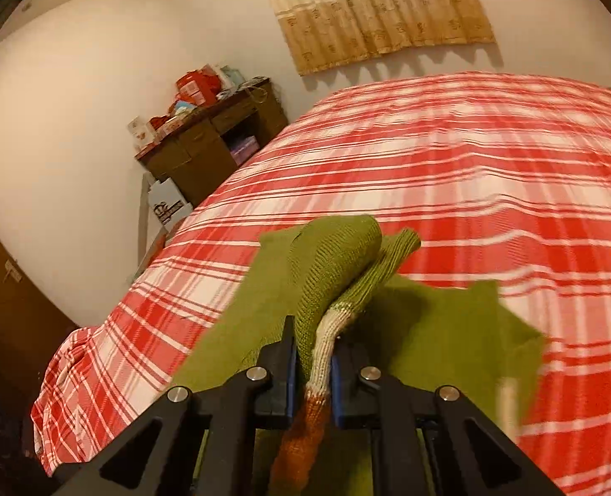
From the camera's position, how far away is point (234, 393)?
64 millimetres

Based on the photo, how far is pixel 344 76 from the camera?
5.480 ft

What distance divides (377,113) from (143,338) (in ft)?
2.258

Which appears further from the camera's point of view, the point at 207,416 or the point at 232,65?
the point at 232,65

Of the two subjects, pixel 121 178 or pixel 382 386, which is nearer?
pixel 382 386

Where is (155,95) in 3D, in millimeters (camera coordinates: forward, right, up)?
(1576, -1231, 1265)

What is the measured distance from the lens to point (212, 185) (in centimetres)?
156.9

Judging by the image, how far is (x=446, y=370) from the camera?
13.4cm

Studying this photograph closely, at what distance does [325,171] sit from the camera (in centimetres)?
42.1

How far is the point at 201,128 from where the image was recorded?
1.437 meters

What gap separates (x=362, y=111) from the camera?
2.095ft

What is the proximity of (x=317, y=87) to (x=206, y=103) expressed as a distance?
3.006ft

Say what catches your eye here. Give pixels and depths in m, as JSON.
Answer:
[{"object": "dresser", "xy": [206, 148], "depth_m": 1.492}]

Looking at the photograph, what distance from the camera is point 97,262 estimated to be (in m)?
1.345

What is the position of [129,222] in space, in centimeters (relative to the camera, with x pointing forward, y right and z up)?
(156.1, -128.8, 19.5)

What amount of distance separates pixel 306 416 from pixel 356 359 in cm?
2.8

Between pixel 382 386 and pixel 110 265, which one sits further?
pixel 110 265

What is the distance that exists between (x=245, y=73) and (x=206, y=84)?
42.5 cm
